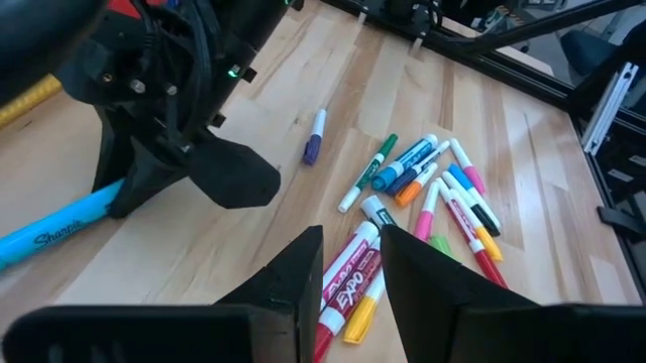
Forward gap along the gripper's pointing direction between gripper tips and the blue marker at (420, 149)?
26.8 cm
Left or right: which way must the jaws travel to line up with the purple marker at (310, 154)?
left
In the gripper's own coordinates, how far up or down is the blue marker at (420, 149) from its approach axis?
3.4 cm down
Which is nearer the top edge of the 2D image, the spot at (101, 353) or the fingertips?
the fingertips
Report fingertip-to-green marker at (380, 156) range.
25.6 cm
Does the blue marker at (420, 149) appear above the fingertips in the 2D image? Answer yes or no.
yes
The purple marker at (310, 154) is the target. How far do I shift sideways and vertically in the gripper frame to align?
2.6 cm left, 2.9 cm down
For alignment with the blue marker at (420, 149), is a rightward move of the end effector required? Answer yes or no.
yes
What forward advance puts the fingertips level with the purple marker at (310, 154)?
22.3 cm
